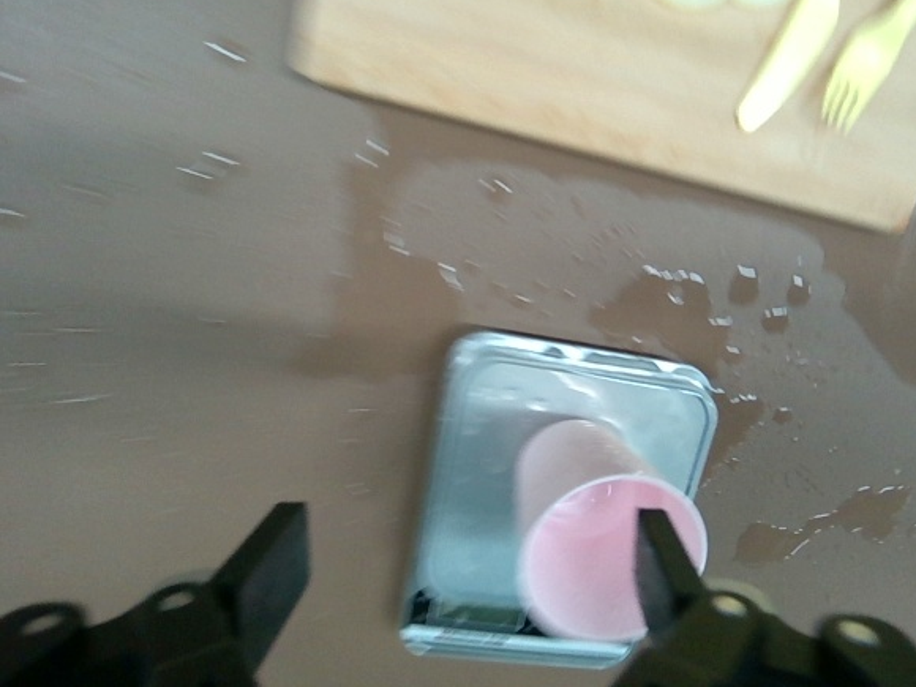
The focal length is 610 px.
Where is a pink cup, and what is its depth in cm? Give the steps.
Location: (585, 485)
Edge pixels: (526, 607), (649, 466)
Apparent size = sqrt((649 - 526)**2 + (607 - 466)**2) = 187 px
Real size ~ 7.5 cm
Depth = focal length * real size / apparent size = 610 * 7.5 / 187 = 24.5 cm
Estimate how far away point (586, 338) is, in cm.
35.0
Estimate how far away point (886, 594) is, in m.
0.42
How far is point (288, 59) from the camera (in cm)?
29.7
